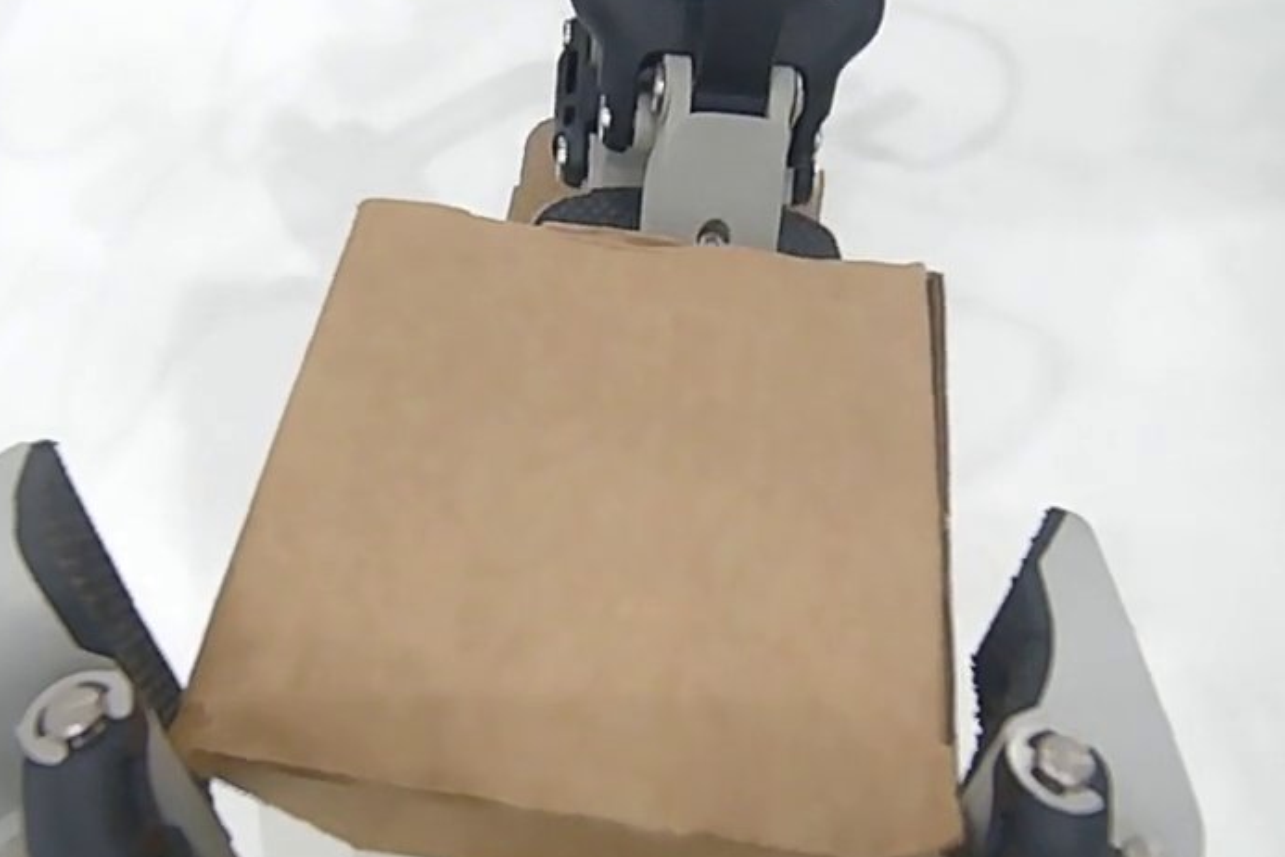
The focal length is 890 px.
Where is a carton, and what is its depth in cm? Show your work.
Position in the image: (596, 572)
Opposite edges: (246, 516), (947, 605)
Apparent size = √((947 - 246)² + (605 - 516)²) = 707 px
Actual size ≈ 8.0 cm
Distance from the camera = focal length × actual size / apparent size = 890 × 8.0 / 707 = 10.1 cm
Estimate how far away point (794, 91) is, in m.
0.131
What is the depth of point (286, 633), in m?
0.095
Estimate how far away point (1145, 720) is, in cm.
8.9
